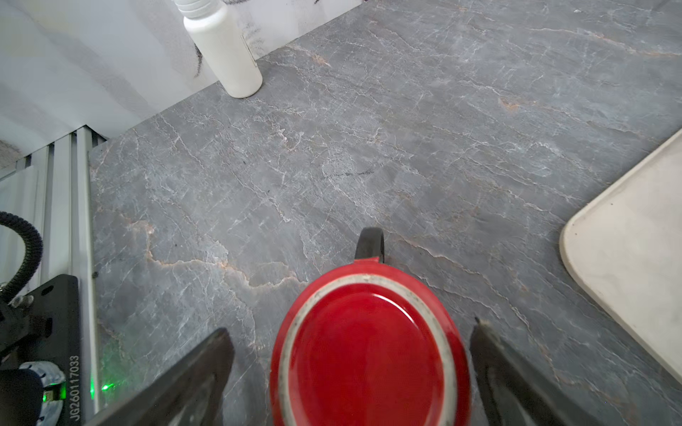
[request] Figure out the three-component gripper-frame offset to the red mug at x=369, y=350. Give it in centimeters. Roughly is fine.
[reply] right 1 cm, down 1 cm, forward 0 cm
